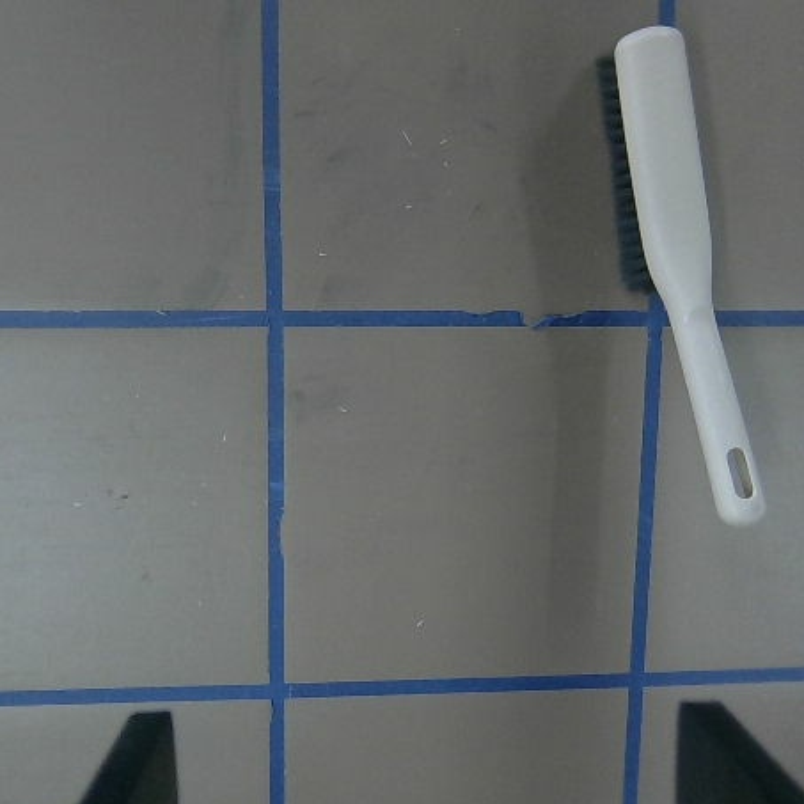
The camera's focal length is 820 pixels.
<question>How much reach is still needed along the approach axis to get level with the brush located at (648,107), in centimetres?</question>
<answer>31.7cm</answer>
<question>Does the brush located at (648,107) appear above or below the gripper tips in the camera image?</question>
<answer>above</answer>
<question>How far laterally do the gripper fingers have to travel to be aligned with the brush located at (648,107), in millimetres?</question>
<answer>145mm to the right</answer>
